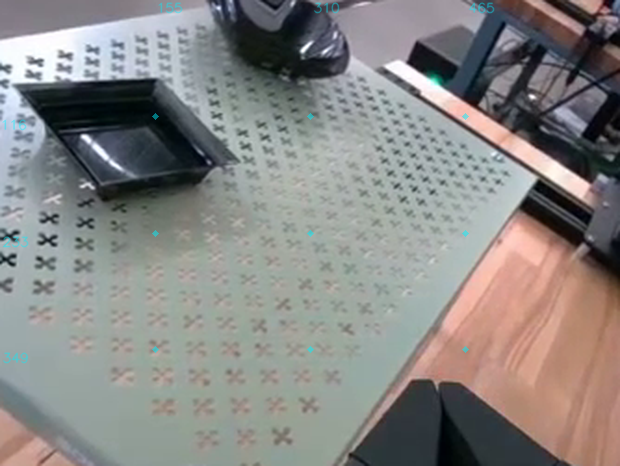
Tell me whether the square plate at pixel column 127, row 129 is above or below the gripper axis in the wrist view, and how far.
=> Up: 4.1 cm
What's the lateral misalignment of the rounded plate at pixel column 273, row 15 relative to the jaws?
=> Left: 7.6 cm
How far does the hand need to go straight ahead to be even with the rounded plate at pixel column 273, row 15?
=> Approximately 27.3 cm
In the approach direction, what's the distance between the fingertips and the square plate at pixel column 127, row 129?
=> Approximately 15.9 cm
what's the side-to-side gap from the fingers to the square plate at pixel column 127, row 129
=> Left: 11.9 cm
